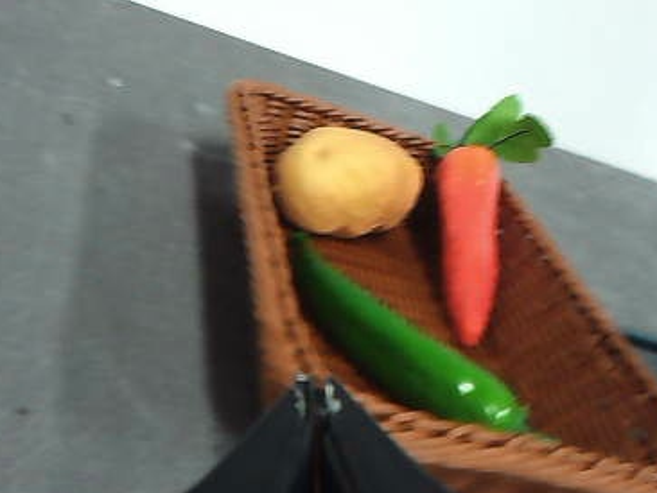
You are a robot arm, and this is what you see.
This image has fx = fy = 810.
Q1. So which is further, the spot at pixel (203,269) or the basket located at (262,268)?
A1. The spot at pixel (203,269) is further.

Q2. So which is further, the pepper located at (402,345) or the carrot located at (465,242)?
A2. The carrot is further.

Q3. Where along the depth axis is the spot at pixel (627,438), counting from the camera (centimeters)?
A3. Roughly 35.9cm from the viewpoint.

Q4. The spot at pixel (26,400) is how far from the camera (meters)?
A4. Roughly 0.292m from the viewpoint.

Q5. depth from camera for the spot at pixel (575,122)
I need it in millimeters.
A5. Looks like 901mm.

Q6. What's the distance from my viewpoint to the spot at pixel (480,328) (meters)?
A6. It's 0.428m away.

